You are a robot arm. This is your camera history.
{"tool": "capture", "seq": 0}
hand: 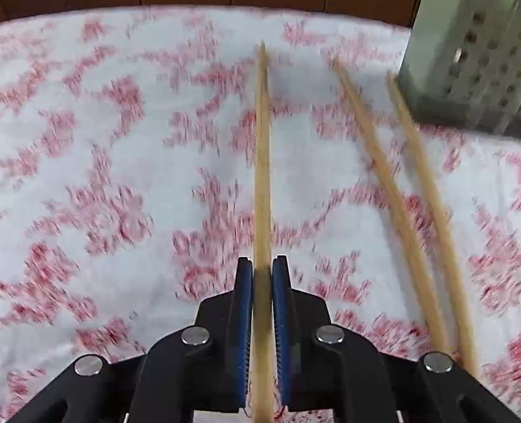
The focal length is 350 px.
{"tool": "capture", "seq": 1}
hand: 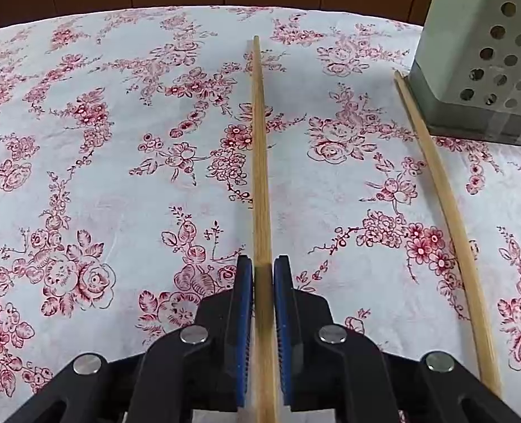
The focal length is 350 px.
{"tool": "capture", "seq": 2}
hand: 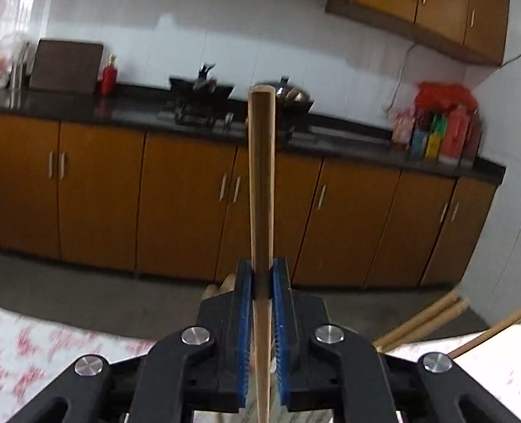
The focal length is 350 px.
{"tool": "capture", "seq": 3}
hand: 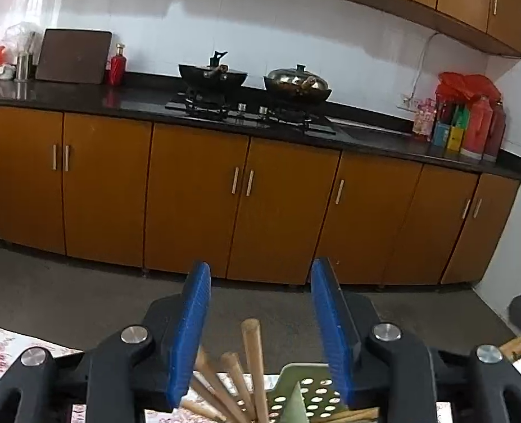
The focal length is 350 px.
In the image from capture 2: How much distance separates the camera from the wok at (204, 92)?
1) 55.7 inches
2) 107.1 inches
1)
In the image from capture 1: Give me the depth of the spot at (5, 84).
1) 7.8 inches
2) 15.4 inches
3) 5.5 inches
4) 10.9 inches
1)
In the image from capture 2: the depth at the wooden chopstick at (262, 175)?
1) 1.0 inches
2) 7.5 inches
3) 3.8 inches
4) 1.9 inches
3)
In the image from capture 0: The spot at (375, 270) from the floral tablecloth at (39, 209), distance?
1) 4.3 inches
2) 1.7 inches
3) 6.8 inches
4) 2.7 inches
3)
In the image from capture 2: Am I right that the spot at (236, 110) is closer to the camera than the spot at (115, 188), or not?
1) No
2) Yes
1)
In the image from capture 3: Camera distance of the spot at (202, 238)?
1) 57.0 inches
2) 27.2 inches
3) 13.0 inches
1)
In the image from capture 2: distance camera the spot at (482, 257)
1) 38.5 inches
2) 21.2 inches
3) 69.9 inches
3)
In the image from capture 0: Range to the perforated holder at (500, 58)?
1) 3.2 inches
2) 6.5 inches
2)
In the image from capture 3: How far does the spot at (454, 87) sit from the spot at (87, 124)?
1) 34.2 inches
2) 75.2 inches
2)
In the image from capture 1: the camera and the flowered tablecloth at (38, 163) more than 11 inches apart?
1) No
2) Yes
1)
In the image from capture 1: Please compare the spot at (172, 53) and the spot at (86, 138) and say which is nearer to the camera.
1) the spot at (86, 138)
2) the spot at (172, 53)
1)
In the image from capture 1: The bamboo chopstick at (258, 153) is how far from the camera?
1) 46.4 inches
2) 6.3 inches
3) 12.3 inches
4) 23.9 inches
2)
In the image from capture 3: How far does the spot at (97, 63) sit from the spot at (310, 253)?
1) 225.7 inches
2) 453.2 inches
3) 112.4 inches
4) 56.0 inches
4)
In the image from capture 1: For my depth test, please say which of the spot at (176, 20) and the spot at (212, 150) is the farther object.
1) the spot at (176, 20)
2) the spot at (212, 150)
1)
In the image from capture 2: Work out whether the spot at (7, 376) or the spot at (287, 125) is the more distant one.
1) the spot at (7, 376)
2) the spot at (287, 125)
2)
